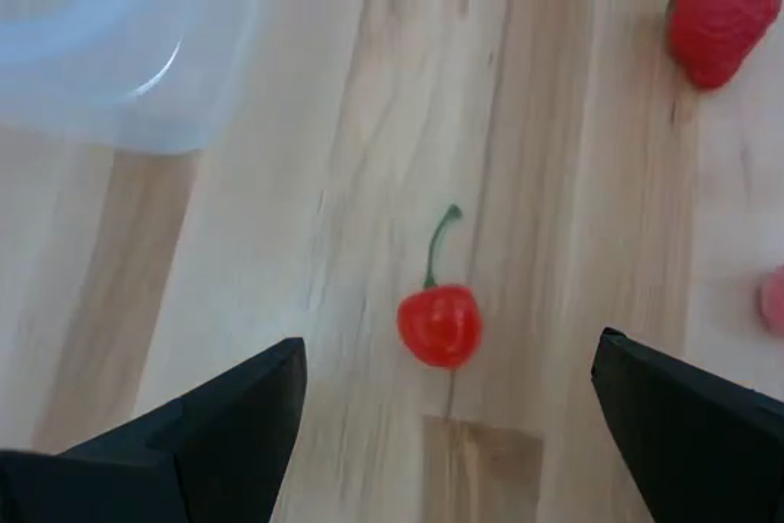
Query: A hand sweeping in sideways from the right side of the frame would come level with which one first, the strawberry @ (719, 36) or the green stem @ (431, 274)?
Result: The strawberry
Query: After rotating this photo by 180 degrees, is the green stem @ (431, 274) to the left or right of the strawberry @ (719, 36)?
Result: Right
